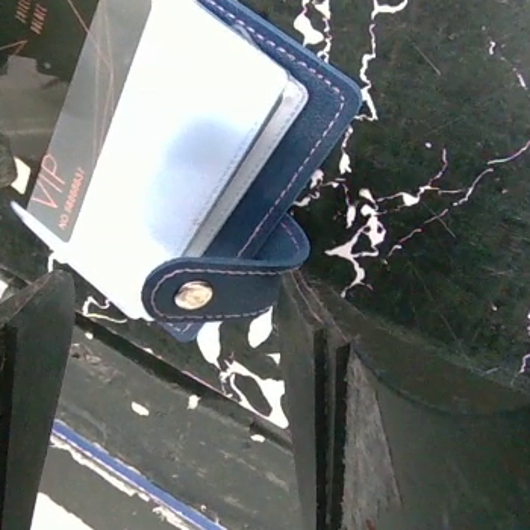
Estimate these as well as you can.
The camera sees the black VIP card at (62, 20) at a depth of 0.16m.
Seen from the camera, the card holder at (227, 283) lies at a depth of 0.15m.
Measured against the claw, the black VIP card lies left.
